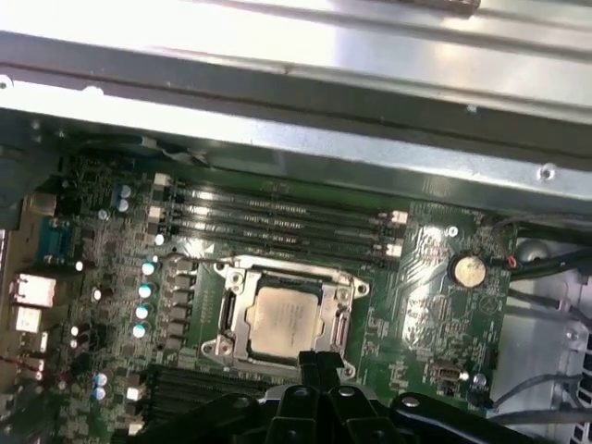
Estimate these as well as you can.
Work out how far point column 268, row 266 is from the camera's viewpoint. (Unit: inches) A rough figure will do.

Approx. 10 in.

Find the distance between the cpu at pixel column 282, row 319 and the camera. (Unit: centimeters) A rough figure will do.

Approx. 24 cm.

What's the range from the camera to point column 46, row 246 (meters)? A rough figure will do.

Approx. 0.23 m.

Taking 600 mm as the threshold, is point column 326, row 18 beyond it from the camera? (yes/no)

No.

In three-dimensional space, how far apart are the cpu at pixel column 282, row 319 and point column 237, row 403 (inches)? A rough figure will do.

Approx. 5 in.

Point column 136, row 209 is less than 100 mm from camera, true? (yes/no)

No.

